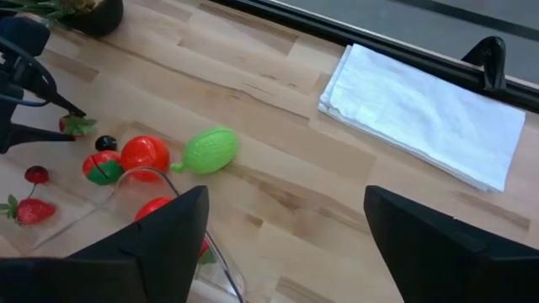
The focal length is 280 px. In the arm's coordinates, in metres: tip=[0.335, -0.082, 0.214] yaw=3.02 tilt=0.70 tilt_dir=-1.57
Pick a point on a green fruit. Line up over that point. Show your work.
Green fruit: at (206, 150)
Going straight down, the gripper lands at: (295, 229)
Gap right in the image: about -0.098 m
Gap up in the image: about 0.084 m
Image right, in the arm's axes = (cos(yaw), sin(yaw)) = (cos(3.02), sin(3.02)) = (-0.993, 0.121)
Image up, in the arm's axes = (-sin(yaw), cos(yaw)) = (-0.121, -0.993)
Move = gap right * image right + gap up * image up = -0.098 * (-0.993, 0.121) + 0.084 * (-0.121, -0.993) = (0.087, -0.095) m
Target = tip + move = (0.335, -0.082) + (0.087, -0.095) = (0.422, -0.177) m
Length of the move = sqrt(0.087^2 + (-0.095)^2) = 0.129 m
Lined up before the move (within 0.02 m)? 0.129 >= 0.02, so no
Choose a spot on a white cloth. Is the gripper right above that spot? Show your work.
White cloth: at (429, 114)
Going straight down, the gripper lands at: (295, 229)
Gap right in the image: about 0.176 m
Gap up in the image: about 0.142 m
Image right, in the arm's axes = (cos(yaw), sin(yaw)) = (cos(3.02), sin(3.02)) = (-0.993, 0.121)
Image up, in the arm's axes = (-sin(yaw), cos(yaw)) = (-0.121, -0.993)
Move = gap right * image right + gap up * image up = 0.176 * (-0.993, 0.121) + 0.142 * (-0.121, -0.993) = (-0.192, -0.120) m
Target = tip + move = (0.335, -0.082) + (-0.192, -0.120) = (0.143, -0.202) m
Length of the move = sqrt((-0.192)^2 + (-0.120)^2) = 0.226 m
Lined up (within 0.02 m)? 0.226 >= 0.02, so no
